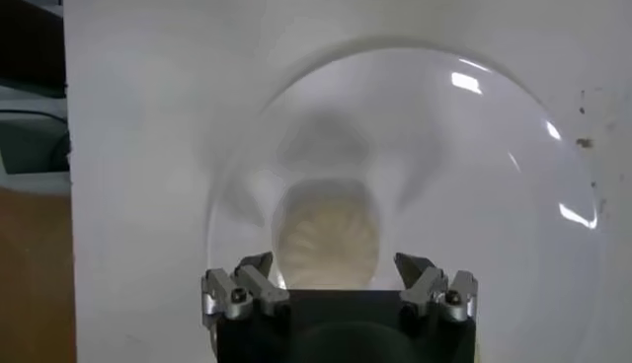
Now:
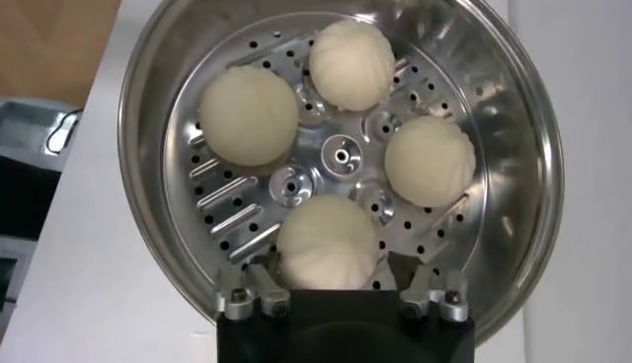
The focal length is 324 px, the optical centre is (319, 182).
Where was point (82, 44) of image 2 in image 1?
out of view
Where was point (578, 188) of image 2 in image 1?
out of view
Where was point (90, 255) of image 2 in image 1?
out of view
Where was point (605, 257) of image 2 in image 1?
out of view
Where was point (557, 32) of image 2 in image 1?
out of view
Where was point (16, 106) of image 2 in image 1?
out of view
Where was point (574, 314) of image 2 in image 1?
out of view
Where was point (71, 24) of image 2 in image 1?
out of view
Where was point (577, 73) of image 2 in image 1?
out of view
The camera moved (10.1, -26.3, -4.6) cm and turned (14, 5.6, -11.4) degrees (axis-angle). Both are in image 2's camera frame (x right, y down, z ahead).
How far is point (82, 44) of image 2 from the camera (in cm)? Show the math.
In image 1: out of view, so can't triangulate
Depth by eye ≈ 106.5 cm
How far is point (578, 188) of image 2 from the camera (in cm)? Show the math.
In image 1: out of view, so can't triangulate
Depth by eye ≈ 49.2 cm
